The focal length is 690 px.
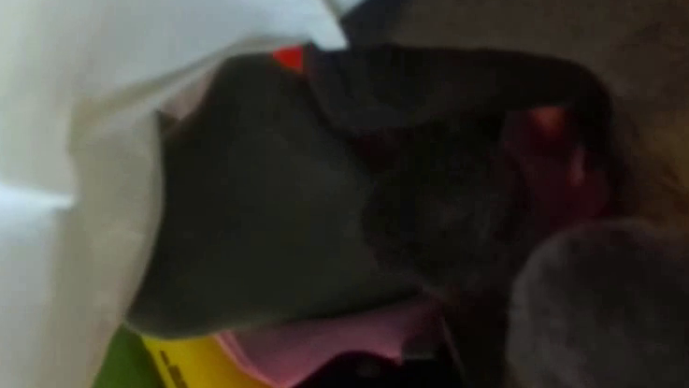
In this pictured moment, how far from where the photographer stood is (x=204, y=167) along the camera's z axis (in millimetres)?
129

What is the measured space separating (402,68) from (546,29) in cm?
2.3

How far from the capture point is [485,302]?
0.121 m

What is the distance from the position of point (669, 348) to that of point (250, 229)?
0.076 meters

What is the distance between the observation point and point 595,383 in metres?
0.086

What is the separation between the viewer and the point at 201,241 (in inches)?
5.12

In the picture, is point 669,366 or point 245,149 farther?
point 245,149

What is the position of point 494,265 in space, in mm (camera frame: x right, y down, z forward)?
(27, 13, 120)

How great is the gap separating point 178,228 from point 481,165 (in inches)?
2.22

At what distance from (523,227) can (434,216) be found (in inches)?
0.66

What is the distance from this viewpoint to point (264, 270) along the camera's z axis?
0.133 metres

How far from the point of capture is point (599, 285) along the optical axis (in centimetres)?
9.0

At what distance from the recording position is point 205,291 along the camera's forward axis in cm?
13.3

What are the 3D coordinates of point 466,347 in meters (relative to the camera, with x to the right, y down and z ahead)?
(0.021, 0.026, 0.114)

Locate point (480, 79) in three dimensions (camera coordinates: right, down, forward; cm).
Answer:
(2.3, -1.9, 11.4)

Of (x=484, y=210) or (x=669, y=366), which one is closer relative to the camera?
(x=669, y=366)

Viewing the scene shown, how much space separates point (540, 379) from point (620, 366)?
0.034ft

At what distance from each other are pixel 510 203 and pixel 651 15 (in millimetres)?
38

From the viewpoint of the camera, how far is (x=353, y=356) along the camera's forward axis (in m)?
0.117

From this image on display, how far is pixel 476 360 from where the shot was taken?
110 millimetres
